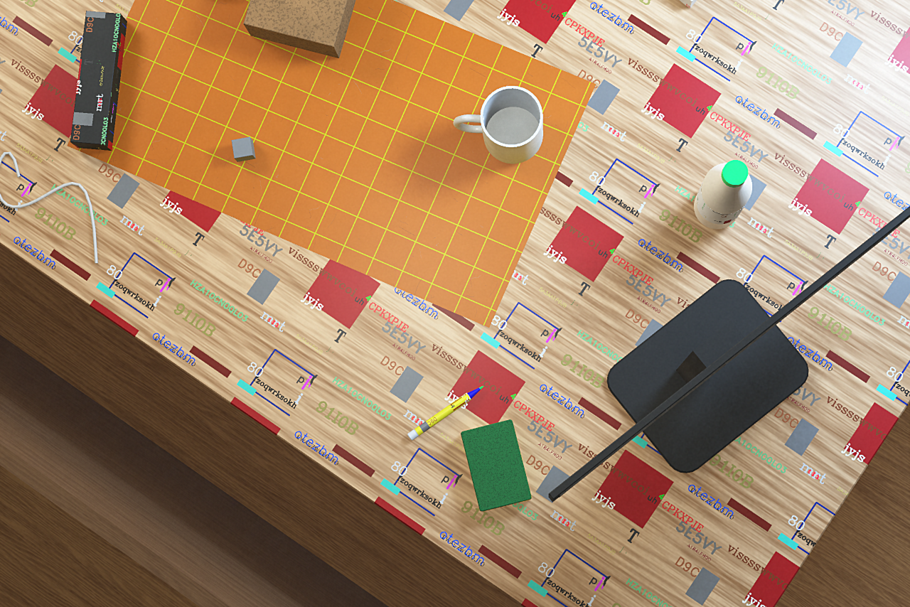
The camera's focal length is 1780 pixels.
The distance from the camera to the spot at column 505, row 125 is 234 centimetres.
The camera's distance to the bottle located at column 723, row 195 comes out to 214 centimetres.
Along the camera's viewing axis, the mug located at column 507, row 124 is 234 centimetres out.
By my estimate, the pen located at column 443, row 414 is 229 centimetres from the camera.
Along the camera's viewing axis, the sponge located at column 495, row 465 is 226 centimetres out.
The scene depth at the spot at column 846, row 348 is 228 centimetres.
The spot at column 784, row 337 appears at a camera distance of 228 centimetres.
